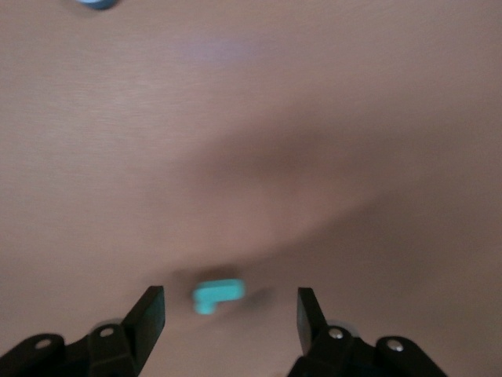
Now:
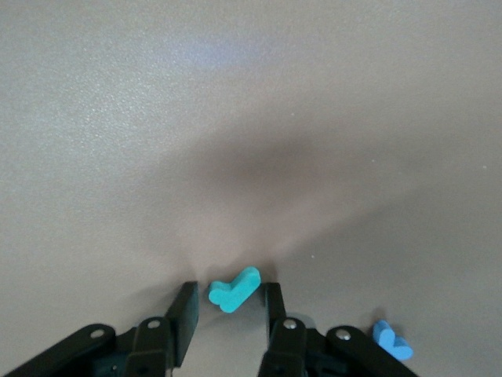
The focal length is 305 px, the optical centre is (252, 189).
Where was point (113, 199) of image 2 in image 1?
[45, 284]
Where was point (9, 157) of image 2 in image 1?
out of view
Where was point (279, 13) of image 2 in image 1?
[180, 140]
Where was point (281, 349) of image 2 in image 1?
on the gripper
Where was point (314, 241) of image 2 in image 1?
[215, 320]
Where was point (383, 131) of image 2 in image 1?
[273, 234]
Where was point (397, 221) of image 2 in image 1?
[287, 305]
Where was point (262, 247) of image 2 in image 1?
[171, 324]
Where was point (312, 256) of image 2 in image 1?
[214, 332]
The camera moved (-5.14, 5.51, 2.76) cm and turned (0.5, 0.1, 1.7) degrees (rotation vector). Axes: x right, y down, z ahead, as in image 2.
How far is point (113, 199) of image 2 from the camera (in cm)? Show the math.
Same point in image 1: (45, 284)
Lens distortion: small
With the camera's turn undone = (45, 284) rotated by (-0.5, -0.1, -1.7) degrees = (47, 293)
Disparity in y = 293 - 199 = 94 px
Pixels from centre = 293 - 189 = 104 px
Depth = (focal length * move down - pixels from centre * move ahead) / disparity = (305 * 5.51 - 104 * 2.76) / 94 = (1680.55 - 287.04) / 94 = 1393.51 / 94 = 14.8 cm
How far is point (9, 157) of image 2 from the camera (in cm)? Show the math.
Same point in image 1: out of view, so can't triangulate
Depth by eye: about 13.9 cm
